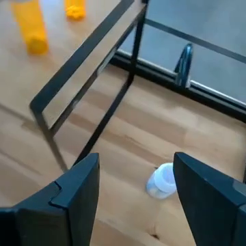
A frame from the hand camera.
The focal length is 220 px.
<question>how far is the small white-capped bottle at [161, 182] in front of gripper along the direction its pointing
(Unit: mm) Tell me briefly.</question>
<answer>Around 120 millimeters to go.</answer>
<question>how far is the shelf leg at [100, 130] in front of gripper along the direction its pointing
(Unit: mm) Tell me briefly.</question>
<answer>Around 223 millimeters to go.</answer>
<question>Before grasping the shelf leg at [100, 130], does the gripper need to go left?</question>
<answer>Yes.</answer>
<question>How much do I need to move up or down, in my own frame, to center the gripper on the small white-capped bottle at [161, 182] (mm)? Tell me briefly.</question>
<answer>About 99 millimeters down.</answer>
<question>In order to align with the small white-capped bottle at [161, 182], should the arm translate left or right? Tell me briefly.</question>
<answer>From what I can see, right.</answer>
